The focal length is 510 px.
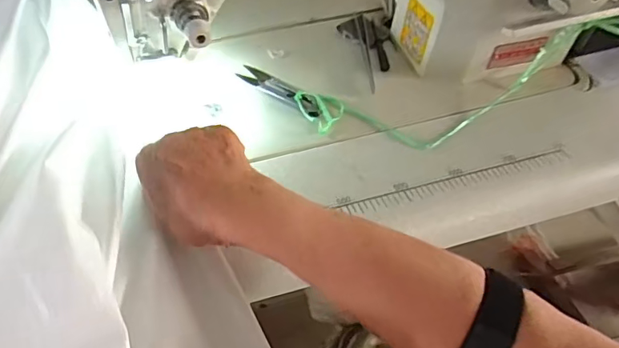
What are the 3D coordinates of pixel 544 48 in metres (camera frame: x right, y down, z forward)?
(0.209, -0.114, 0.496)

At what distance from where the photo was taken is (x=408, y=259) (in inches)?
11.59

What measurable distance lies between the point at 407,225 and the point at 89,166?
0.238 metres

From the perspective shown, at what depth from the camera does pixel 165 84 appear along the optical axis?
45.7 cm

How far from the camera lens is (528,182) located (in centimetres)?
44.0

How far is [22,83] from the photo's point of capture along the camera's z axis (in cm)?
36.5

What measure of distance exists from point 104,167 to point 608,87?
0.445 meters

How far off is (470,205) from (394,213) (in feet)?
0.211

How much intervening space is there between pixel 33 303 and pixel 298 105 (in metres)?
0.279

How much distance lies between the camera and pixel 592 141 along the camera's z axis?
0.463 m

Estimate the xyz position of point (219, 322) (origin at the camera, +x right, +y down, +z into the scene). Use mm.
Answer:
(-59, 94, 315)

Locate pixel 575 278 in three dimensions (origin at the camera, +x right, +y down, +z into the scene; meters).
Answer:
(0.525, 0.211, 1.095)

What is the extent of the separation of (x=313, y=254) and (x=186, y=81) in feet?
0.811

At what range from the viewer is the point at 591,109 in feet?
1.594

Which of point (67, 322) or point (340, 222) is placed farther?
point (340, 222)

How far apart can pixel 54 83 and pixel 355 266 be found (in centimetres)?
28.2

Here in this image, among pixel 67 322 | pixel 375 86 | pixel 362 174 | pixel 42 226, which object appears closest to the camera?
pixel 67 322

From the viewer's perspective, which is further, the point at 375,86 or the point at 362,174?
the point at 375,86

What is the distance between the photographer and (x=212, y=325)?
0.314 m

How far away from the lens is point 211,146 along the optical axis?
0.345 metres

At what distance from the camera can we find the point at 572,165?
17.72 inches

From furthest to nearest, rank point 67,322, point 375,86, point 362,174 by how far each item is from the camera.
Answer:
point 375,86, point 362,174, point 67,322

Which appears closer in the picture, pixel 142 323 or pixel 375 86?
pixel 142 323
